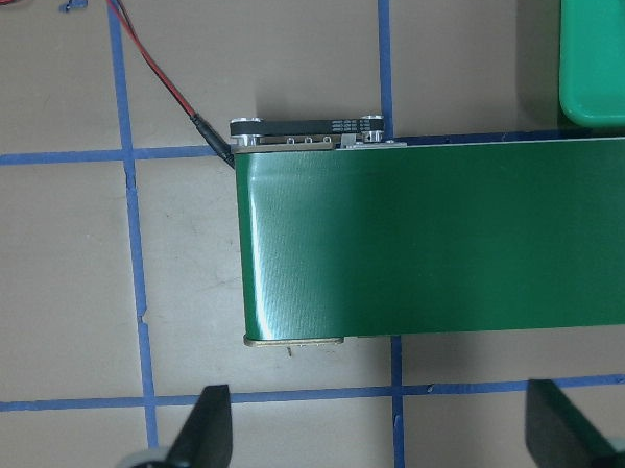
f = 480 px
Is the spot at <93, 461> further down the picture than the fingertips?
Yes.
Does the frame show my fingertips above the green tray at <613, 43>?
No.
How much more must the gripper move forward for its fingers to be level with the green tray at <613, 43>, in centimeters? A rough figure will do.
Roughly 29 centimeters.
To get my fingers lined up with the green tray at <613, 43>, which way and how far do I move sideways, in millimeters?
Should be 230 millimeters right.
